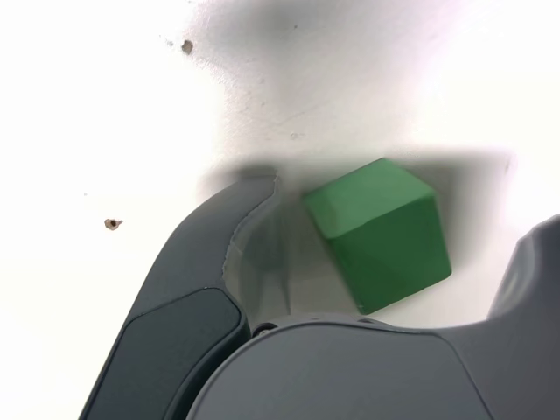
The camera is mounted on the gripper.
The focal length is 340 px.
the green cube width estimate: 1.5 inches.
